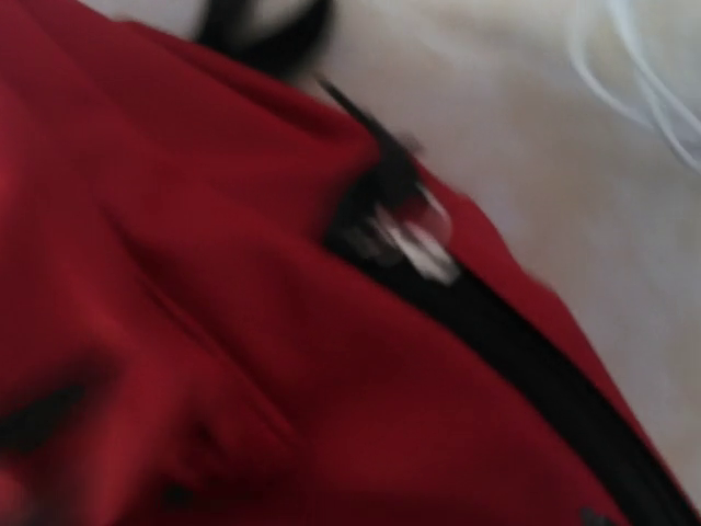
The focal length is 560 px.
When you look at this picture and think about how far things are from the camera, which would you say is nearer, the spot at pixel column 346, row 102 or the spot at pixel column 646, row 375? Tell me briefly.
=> The nearer one is the spot at pixel column 646, row 375.
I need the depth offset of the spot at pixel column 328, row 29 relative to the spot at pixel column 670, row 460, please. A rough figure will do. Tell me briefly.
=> That's about 4 centimeters.
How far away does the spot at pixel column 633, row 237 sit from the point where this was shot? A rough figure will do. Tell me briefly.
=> 18 centimeters.
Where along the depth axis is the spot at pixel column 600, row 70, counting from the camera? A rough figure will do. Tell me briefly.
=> It's about 19 centimeters away.
